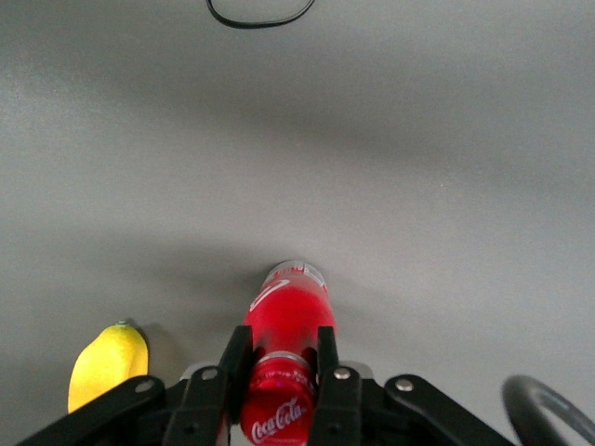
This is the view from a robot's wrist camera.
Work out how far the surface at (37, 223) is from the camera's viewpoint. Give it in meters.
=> Approximately 0.293 m.
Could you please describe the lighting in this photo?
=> The lighting is dim and uneven, with soft shadows on the grey surface.
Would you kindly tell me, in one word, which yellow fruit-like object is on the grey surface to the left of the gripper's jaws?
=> Lemon
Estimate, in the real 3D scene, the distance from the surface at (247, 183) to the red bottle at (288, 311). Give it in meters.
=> Approximately 0.155 m.
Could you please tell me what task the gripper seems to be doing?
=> Grasping a bottle
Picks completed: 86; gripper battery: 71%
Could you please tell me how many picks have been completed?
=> 86 picks
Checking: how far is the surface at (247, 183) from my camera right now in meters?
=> Approximately 0.297 m.
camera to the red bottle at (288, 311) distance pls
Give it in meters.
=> Approximately 0.166 m.
